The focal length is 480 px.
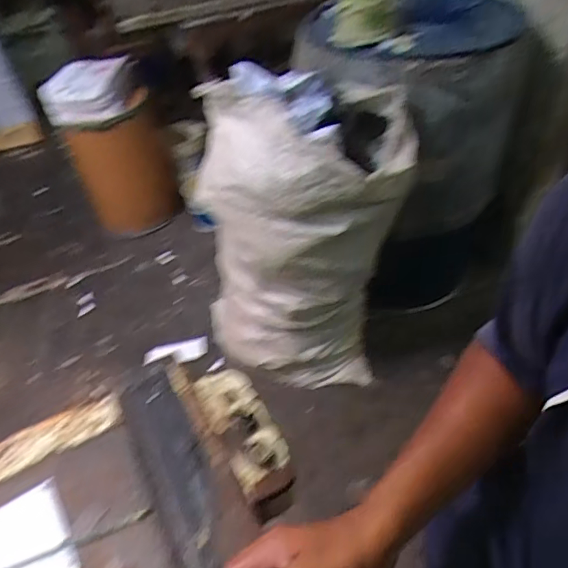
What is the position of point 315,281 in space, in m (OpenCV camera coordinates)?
(0.079, -0.006, 1.205)

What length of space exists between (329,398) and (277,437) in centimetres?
94.3

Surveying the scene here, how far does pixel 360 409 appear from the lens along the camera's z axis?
149.5 centimetres

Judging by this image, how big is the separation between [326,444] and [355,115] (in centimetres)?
96.2

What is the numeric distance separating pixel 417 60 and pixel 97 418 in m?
1.010

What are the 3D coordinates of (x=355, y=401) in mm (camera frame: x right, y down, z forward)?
(221, 367, 1497)

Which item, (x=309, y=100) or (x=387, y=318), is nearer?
(x=309, y=100)

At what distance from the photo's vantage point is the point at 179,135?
8.843 ft

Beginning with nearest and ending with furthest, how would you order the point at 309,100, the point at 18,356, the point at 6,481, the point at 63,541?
the point at 63,541
the point at 6,481
the point at 309,100
the point at 18,356

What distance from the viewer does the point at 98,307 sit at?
1908mm

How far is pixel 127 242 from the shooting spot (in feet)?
6.971

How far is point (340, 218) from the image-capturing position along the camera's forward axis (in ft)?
3.478

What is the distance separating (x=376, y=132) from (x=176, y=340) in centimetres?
101.9

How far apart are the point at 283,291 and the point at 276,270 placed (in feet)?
0.318

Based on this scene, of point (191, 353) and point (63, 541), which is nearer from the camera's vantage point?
point (63, 541)

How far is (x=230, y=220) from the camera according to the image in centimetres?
115.1

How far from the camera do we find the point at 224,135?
1064 mm

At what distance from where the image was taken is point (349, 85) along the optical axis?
1.194 m

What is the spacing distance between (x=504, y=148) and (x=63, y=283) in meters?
1.622

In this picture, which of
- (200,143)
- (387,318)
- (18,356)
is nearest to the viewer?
(387,318)

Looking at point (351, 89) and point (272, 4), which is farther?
point (272, 4)

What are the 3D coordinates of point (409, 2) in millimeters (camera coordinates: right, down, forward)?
(349, -781, 1335)

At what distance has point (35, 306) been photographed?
183.4cm
